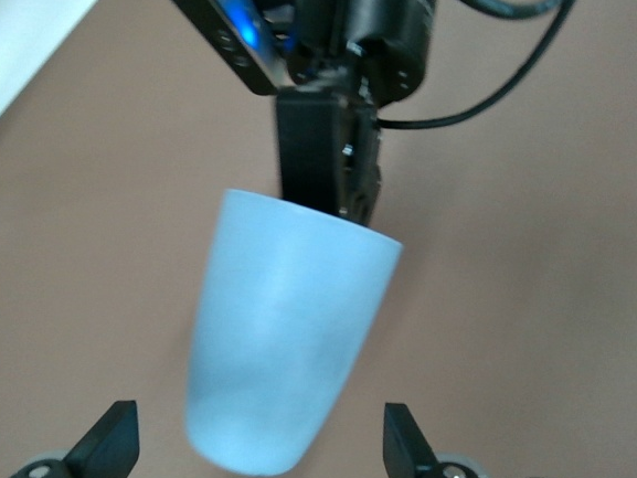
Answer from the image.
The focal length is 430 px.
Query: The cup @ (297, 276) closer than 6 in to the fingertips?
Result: yes
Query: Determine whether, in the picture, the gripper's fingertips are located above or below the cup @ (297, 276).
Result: below
